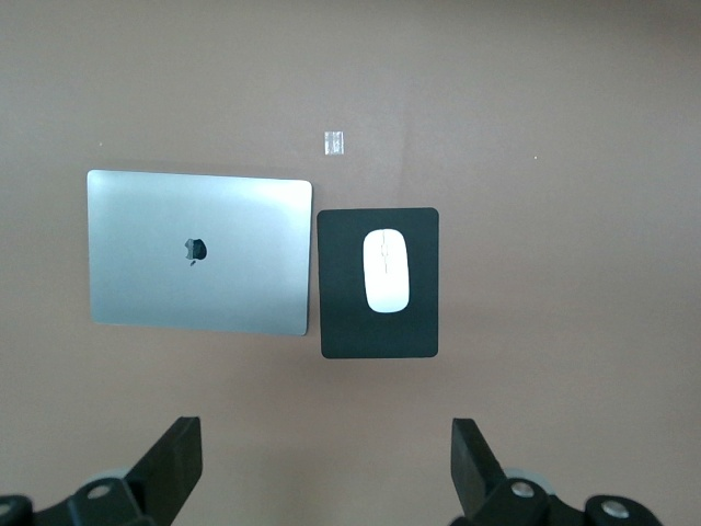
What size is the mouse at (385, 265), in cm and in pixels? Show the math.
Real span ≈ 11.5 cm
Endpoints: (383, 229), (389, 313)
Span in the image = √((389 − 383)² + (313 − 229)²) = 84 px
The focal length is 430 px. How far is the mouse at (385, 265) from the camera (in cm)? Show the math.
Depth = focal length × real span / span in the image = 430 × 11.5 / 84 = 58.9 cm
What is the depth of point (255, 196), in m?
0.562
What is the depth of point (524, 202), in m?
0.563
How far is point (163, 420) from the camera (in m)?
0.617
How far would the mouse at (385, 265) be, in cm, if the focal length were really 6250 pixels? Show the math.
Depth = focal length × real span / span in the image = 6250 × 11.5 / 84 = 855.7 cm
